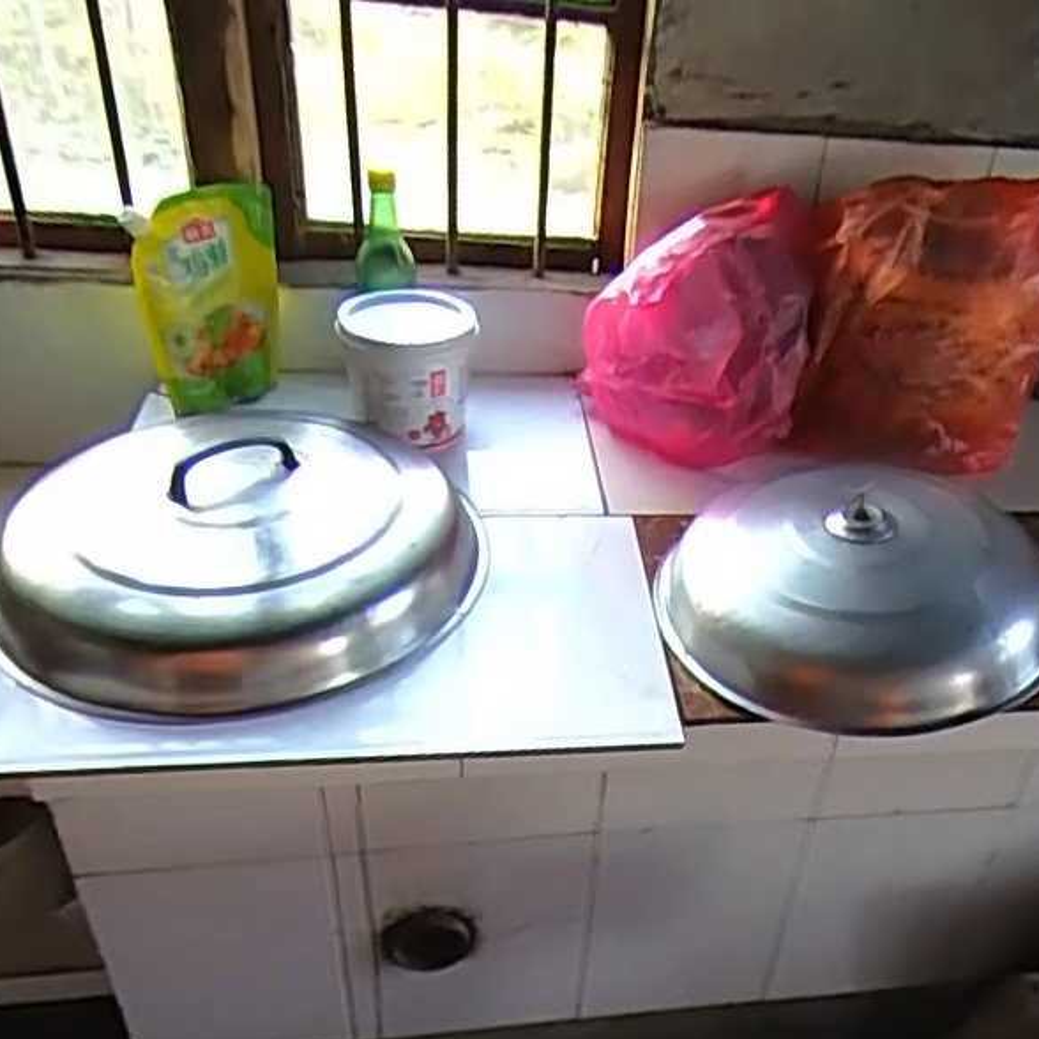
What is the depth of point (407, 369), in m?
1.040
